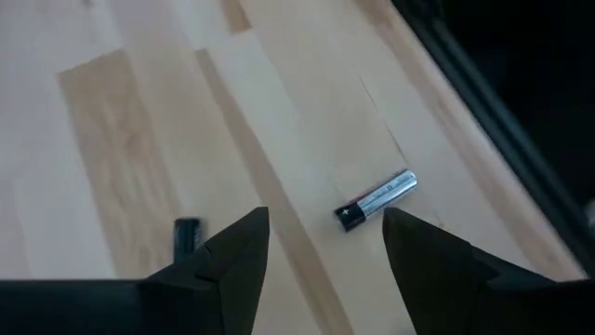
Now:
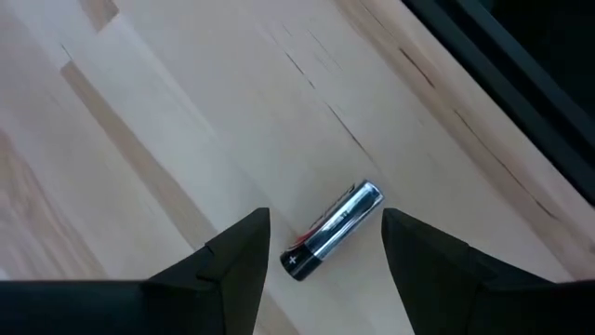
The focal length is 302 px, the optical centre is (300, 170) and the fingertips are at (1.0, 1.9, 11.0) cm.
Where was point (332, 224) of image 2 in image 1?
[379, 192]
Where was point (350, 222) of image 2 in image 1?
[393, 194]
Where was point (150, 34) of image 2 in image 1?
[270, 46]
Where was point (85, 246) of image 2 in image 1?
[168, 178]
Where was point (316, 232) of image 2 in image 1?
[367, 196]
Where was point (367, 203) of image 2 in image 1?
[407, 183]
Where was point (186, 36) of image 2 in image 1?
[296, 54]
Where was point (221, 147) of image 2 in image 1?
[303, 129]
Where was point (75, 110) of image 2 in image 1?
[197, 80]
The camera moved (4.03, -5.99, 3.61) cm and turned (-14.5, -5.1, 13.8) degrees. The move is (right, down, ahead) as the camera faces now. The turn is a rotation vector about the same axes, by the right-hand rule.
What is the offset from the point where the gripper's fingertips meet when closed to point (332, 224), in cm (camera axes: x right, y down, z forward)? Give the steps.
Match in image 1: (379, 192)
Lens distortion: small
Without the rotation = (379, 192) rotated by (14.5, 5.1, -13.8) degrees = (404, 91)
Parallax in y = 91 - 224 = -133 px
Pixels from centre = 91 - 170 = -79 px
Depth = (focal length × move down - pixels from centre × move ahead) / parallax = (302 × (-5.99) - (-79) × 3.61) / (-133) = (-1808.98 - (-285.19)) / (-133) = -1523.79 / (-133) = 11.5 cm
Right of the camera = (x - centre x) × depth / focal length = (332 - 300) × 11.5 / 302 = 1.2 cm
Down from the camera = (y - centre y) × depth / focal length = (224 - 170) × 11.5 / 302 = 2.1 cm
Offset = (right, down, depth) - fingertips = (1.2, 2.1, 11.5) - (1.0, 1.9, 11.0) = (0.2, 0.2, 0.5) cm
Between the fingers? yes
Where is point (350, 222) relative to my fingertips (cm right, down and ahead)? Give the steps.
Match in image 1: (393, 194)
Lens distortion: small
Without the rotation = (393, 194) rotated by (14.5, 5.1, -13.8) degrees = (419, 89)
Parallax in y = 89 - 222 = -133 px
Pixels from centre = 89 - 170 = -81 px
Depth = (focal length × move down - pixels from centre × move ahead) / parallax = (302 × (-5.99) - (-81) × 3.61) / (-133) = (-1808.98 - (-292.41)) / (-133) = -1516.57 / (-133) = 11.4 cm
Right of the camera = (x - centre x) × depth / focal length = (350 - 300) × 11.4 / 302 = 1.9 cm
Down from the camera = (y - centre y) × depth / focal length = (222 - 170) × 11.4 / 302 = 2.0 cm
Offset = (right, down, depth) - fingertips = (1.9, 2.0, 11.4) - (1.0, 1.9, 11.0) = (0.9, 0.1, 0.4) cm
Between the fingers? yes
